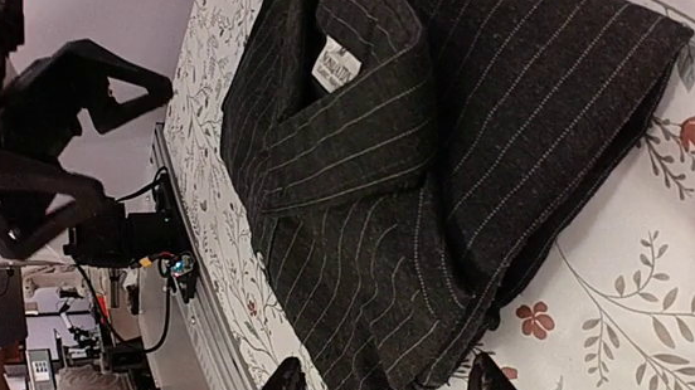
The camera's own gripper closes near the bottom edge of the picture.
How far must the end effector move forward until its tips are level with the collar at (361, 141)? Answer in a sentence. Depth-wise, along the approach, the collar at (361, 141) lies in front of the fingers by 7.2 centimeters.
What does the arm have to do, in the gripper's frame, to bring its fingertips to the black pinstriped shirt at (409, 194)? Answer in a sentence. In the end effector's own frame, reaching the black pinstriped shirt at (409, 194) takes a move of 0.9 centimeters right, 1.6 centimeters up and 5.9 centimeters forward.
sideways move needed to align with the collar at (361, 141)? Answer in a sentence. Lining my fingers up with the collar at (361, 141) takes a sideways move of 0.7 centimeters left.
